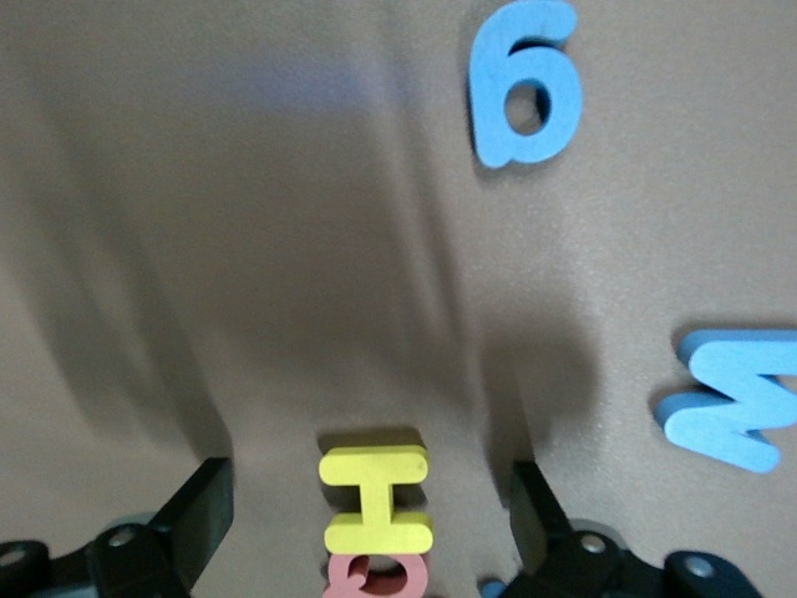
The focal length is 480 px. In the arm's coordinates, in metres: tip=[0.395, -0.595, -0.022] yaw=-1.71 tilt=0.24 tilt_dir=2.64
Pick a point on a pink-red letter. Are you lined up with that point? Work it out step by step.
Pink-red letter: at (380, 577)
Spot straight below the gripper: (372, 486)
Gap right in the picture ≈ 0.004 m
Gap up in the picture ≈ -0.026 m
Picture right, in the arm's axes = (cos(yaw), sin(yaw)) = (cos(-1.71), sin(-1.71)) = (-0.139, -0.990)
Picture up, in the arm's axes = (-sin(yaw), cos(yaw)) = (0.990, -0.139)
Move = gap right × picture right + gap up × picture up = 0.004 × (-0.139, -0.990) + (-0.026) × (0.990, -0.139) = (-0.026, 0.000) m
New position = tip + move = (0.395, -0.595) + (-0.026, 0.000) = (0.369, -0.595) m
Distance to move = √((-0.026)² + 0.000²) = 0.026 m
Lined up (within 0.02 m)? 0.026 ≥ 0.02, so no
